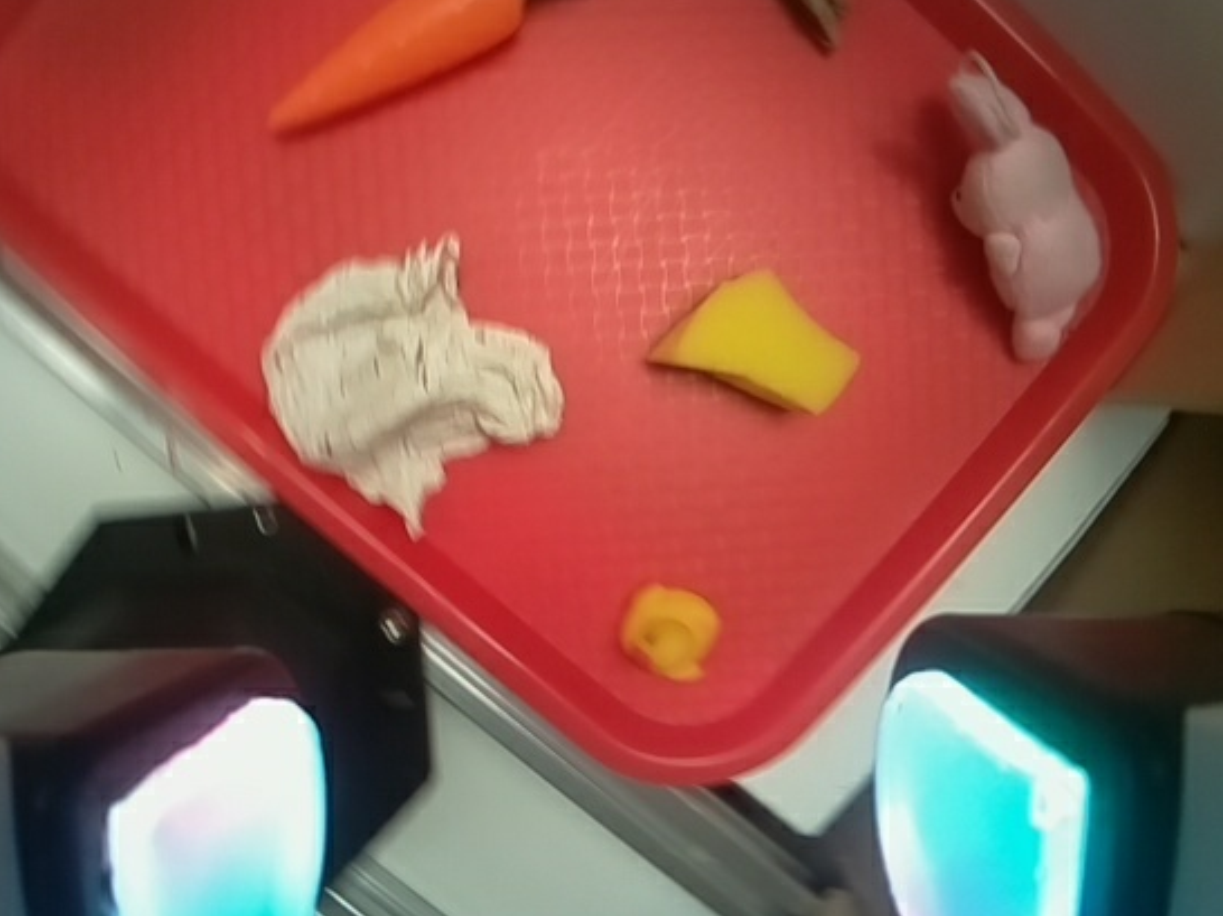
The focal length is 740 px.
Operator: Poking the pink plush animal so it moves toward the image's vertical centre line: right or left side?
Robot: right
Operator: Suppose the pink plush animal and the toy carrot trade spots. Would the pink plush animal then be the one farther left in the image?
Robot: yes
Operator: Pushing the yellow duck in a straight line until it touches the toy carrot: which way does the yellow duck travel in the camera's view, right or left?
Robot: left
